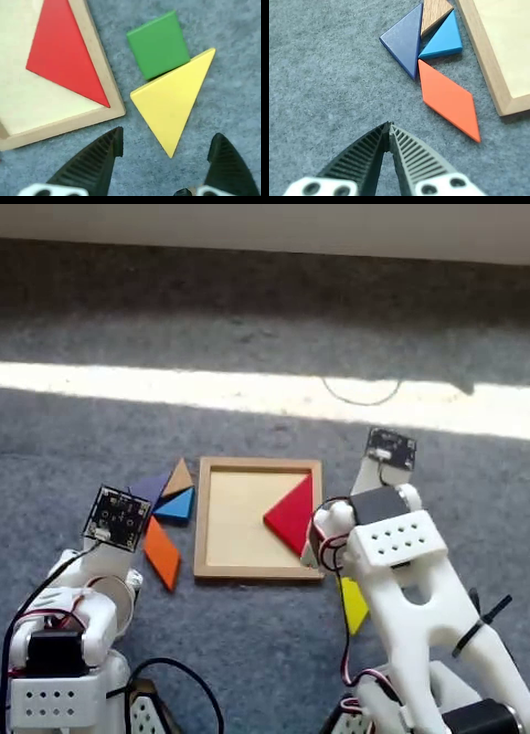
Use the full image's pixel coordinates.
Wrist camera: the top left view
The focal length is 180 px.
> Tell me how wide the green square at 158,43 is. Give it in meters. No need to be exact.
0.03
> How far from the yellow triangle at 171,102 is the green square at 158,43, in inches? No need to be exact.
2
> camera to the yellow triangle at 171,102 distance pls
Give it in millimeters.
140
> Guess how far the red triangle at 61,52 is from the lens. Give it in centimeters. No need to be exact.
13
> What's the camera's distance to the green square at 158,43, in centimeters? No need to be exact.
12
